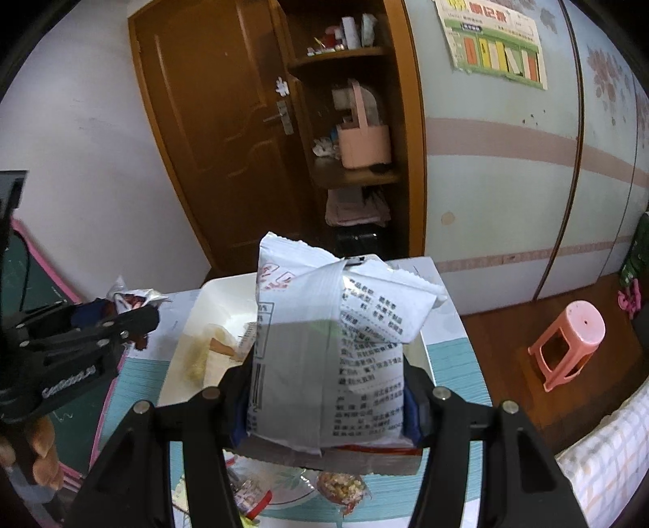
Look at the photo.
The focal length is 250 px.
Prompt: Compared with the spot at (459, 272), is the spot at (314, 134) farther from the camera?
Response: Yes.

